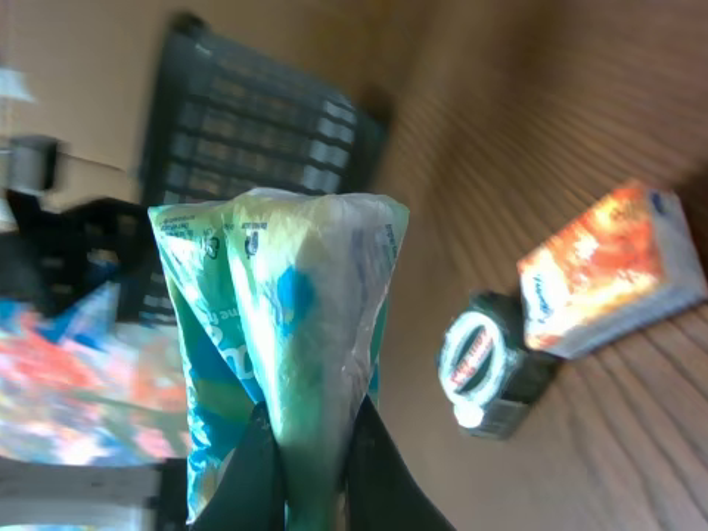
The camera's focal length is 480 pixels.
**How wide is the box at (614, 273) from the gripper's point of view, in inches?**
2.9 in.

